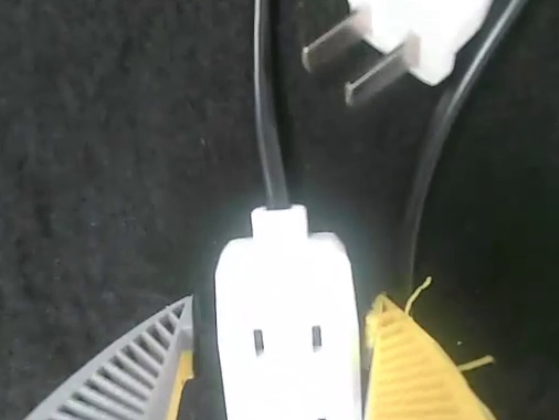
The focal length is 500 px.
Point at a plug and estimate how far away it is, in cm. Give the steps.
Pixel: (286, 297)
Opposite edges: (218, 338), (358, 331)
Apparent size = sqrt((358 - 218)^2 + (338 - 331)^2) = 140 px
Physical size: about 2.9 cm
Distance from the camera = focal length * physical size / apparent size = 500 * 2.9 / 140 = 10.4 cm
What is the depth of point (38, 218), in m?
0.123
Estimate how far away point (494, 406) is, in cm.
12.9
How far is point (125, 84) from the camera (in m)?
0.111
